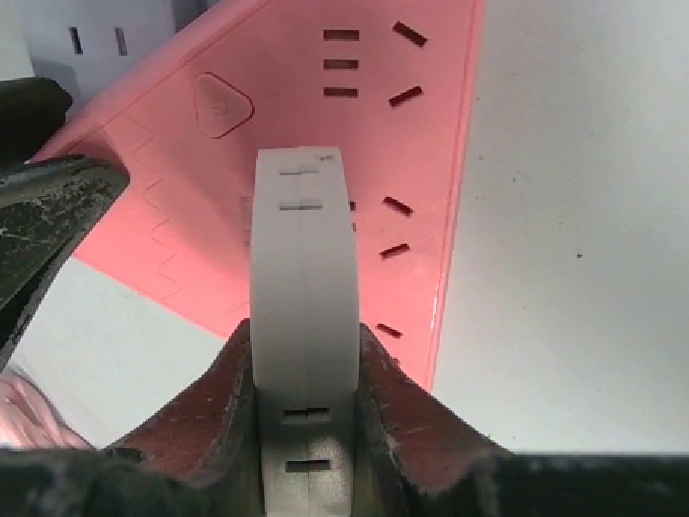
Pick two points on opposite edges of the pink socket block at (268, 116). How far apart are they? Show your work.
True size: about 8.4 cm
Edges: (105, 93), (463, 144)
Size in pixels = sqrt((463 - 105)^2 + (144 - 93)^2) = 362 px
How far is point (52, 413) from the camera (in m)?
0.397
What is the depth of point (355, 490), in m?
0.115
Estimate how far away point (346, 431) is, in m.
0.110
